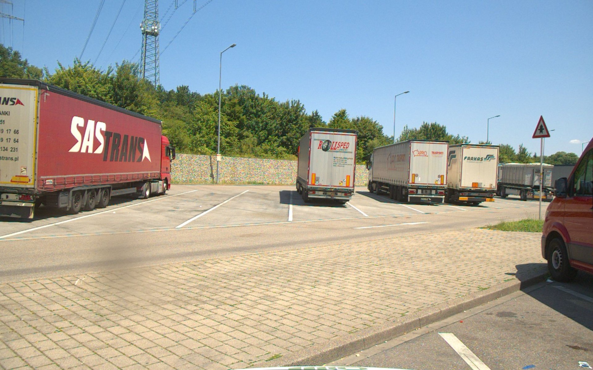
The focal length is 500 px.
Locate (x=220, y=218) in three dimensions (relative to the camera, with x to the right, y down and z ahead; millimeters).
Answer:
(-2973, 1299, 18422)

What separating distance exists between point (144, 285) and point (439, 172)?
2800cm

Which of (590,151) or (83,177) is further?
(83,177)

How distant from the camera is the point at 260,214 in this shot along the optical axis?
68.1ft

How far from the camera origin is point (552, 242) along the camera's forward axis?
853cm

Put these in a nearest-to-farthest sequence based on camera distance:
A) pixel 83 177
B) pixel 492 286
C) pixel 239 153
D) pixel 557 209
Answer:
pixel 492 286
pixel 557 209
pixel 83 177
pixel 239 153

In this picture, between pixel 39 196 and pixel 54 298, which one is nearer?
pixel 54 298

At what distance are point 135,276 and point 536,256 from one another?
7.64 m

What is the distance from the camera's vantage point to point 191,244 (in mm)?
11459

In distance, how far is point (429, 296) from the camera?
20.5ft

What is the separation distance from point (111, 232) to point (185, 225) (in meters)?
2.82

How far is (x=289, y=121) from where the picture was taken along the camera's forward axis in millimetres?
60450

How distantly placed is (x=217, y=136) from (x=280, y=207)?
98.0 ft

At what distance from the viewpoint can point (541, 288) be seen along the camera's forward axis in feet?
24.6

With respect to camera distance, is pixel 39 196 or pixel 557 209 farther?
pixel 39 196

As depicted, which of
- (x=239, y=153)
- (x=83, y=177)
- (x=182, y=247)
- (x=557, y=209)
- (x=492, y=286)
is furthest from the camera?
(x=239, y=153)

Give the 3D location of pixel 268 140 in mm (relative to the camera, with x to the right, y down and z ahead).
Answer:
(-3826, -4526, 57348)

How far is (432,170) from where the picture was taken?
32.1 metres

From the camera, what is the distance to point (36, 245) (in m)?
10.8

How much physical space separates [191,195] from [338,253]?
73.9ft

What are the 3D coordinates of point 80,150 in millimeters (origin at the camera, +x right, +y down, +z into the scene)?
(-7735, -1069, 17468)

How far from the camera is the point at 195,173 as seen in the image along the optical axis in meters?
46.9

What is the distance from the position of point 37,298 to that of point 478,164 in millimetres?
31280
